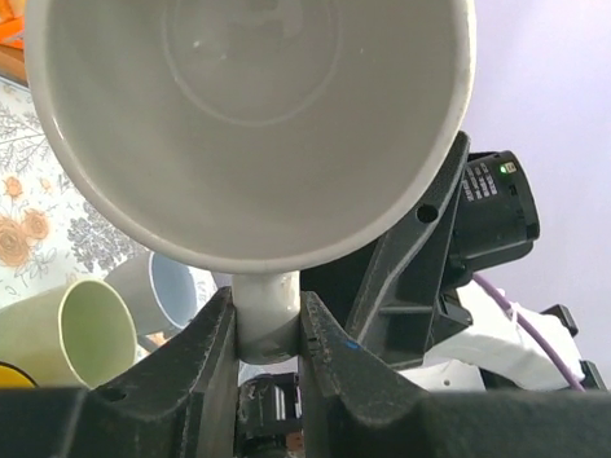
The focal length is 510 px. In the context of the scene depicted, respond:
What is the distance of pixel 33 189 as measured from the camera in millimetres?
466

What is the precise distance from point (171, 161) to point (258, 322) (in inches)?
1.71

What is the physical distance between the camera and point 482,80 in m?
0.719

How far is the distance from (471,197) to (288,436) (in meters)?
0.340

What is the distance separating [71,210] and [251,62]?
45.3 cm

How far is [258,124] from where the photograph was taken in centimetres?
12.7

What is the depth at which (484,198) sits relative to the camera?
29.5 centimetres

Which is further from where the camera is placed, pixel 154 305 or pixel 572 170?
pixel 572 170

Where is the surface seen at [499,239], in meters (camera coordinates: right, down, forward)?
(0.112, 0.006, 0.301)

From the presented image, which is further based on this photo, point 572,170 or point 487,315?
point 572,170

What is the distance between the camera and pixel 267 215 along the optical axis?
119 millimetres

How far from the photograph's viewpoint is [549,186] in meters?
0.740

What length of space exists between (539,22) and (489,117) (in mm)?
133

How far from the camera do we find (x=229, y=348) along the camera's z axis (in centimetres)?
9.6

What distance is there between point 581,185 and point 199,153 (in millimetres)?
740

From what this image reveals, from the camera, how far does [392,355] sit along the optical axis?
0.709 feet

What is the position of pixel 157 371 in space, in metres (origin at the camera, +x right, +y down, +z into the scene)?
(-0.025, 0.024, 0.083)

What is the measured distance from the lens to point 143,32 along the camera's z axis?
0.356 feet

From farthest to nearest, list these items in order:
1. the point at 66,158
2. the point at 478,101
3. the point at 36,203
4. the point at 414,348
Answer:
the point at 478,101
the point at 36,203
the point at 414,348
the point at 66,158

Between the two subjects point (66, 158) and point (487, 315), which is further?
point (487, 315)

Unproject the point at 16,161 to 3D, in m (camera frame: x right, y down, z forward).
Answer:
(-0.270, -0.064, 0.457)

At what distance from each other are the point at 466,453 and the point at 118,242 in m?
0.588

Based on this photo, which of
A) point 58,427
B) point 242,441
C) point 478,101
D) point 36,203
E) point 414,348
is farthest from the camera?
point 478,101
